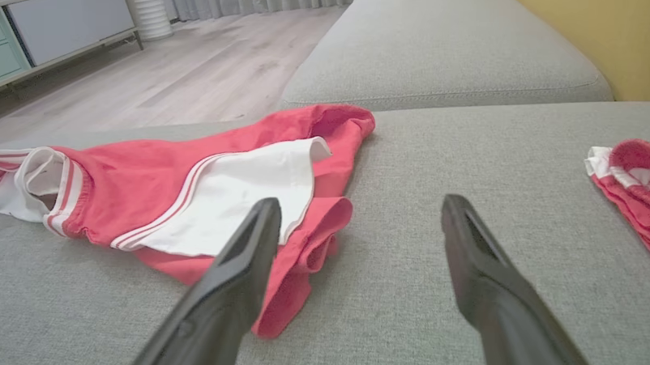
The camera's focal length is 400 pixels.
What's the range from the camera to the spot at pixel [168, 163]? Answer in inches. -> 14.3 inches.
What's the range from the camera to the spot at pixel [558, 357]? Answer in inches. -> 2.3 inches.
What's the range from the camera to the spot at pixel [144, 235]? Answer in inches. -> 11.1 inches.
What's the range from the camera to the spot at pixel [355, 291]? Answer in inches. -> 9.3 inches.
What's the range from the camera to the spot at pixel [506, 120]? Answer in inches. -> 15.8 inches.
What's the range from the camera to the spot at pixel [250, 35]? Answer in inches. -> 115.8 inches.
